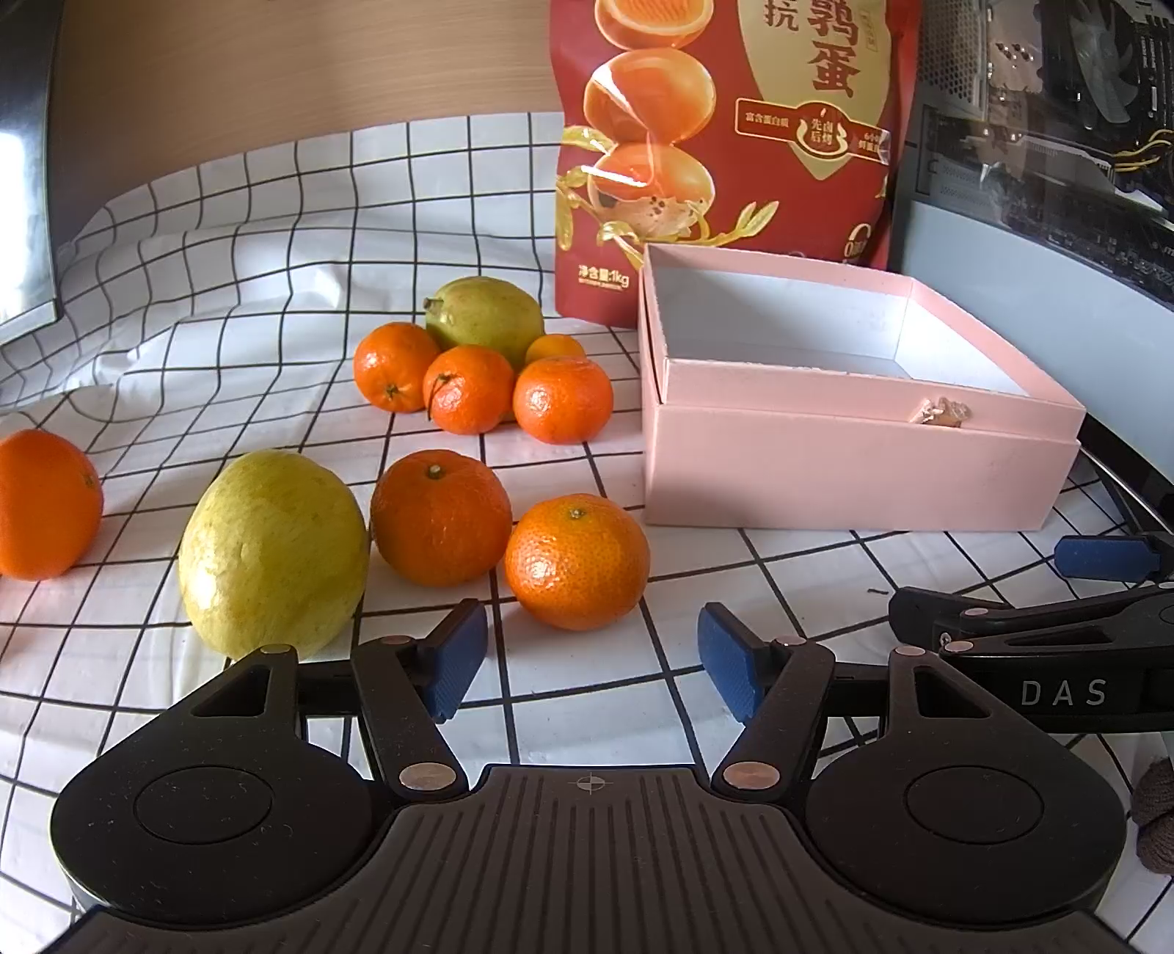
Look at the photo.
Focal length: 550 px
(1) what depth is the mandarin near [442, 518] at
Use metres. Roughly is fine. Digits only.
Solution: 0.16
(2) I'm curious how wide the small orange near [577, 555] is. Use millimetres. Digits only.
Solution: 42
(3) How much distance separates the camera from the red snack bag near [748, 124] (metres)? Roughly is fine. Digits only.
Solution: 0.29
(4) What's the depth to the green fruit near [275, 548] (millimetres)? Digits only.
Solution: 129
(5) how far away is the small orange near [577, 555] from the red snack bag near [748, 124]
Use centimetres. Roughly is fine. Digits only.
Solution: 30
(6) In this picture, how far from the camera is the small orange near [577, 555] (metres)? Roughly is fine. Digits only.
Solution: 0.15
